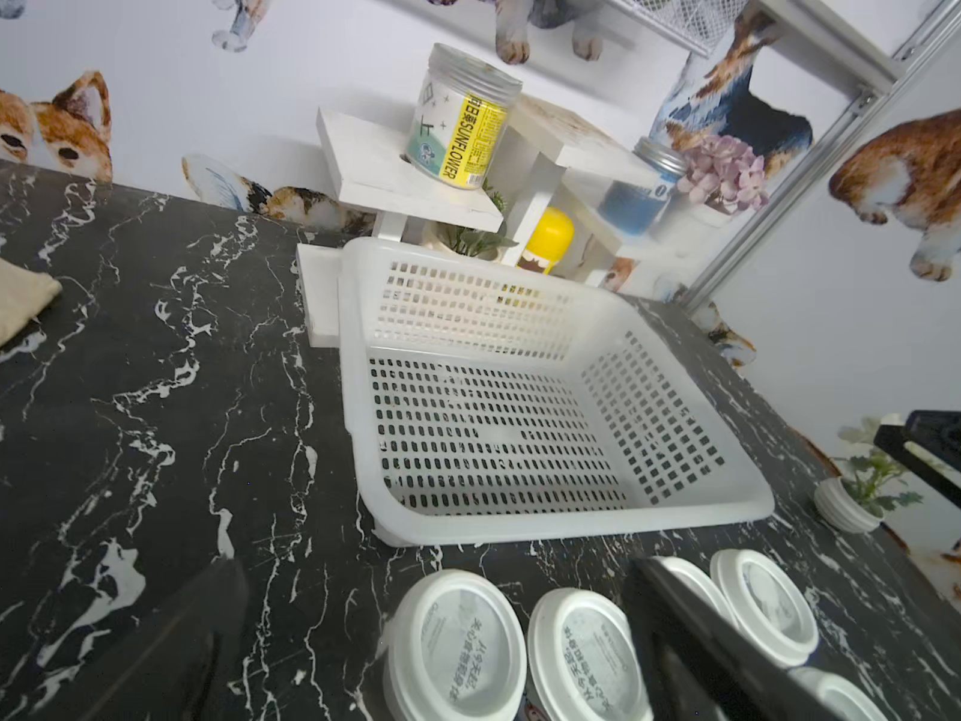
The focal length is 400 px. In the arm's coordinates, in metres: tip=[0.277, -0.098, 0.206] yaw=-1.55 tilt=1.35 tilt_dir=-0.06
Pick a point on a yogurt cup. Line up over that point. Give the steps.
Yogurt cup: at (456, 644)
Spot straight below the gripper: below the image
Offset right in the image ~ 0.060 m
Offset up in the image ~ 0.027 m
Image right, in the arm's axes = (cos(yaw), sin(yaw)) = (cos(-1.55), sin(-1.55)) = (0.021, -1.000)
Image up, in the arm's axes = (-sin(yaw), cos(yaw)) = (1.000, 0.021)
Move = offset right * image right + offset up * image up = 0.060 * (0.021, -1.000) + 0.027 * (1.000, 0.021) = (0.028, -0.059) m
Target = tip + move = (0.277, -0.098) + (0.028, -0.059) = (0.305, -0.157) m
Distance to move = sqrt(0.028**2 + (-0.059)**2) = 0.065 m
Lined up before moving (within 0.02 m)? 0.065 >= 0.02, so no
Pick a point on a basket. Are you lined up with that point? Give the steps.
Basket: at (531, 422)
Spot straight below the gripper: below the image
Offset right in the image ~ 0.175 m
Offset up in the image ~ 0.239 m
Image right, in the arm's axes = (cos(yaw), sin(yaw)) = (cos(-1.55), sin(-1.55)) = (0.021, -1.000)
Image up, in the arm's axes = (-sin(yaw), cos(yaw)) = (1.000, 0.021)
Move = offset right * image right + offset up * image up = 0.175 * (0.021, -1.000) + 0.239 * (1.000, 0.021) = (0.243, -0.170) m
Target = tip + move = (0.277, -0.098) + (0.243, -0.170) = (0.520, -0.268) m
Distance to move = sqrt(0.243**2 + (-0.170)**2) = 0.297 m
Lined up (within 0.02 m)? 0.297 >= 0.02, so no
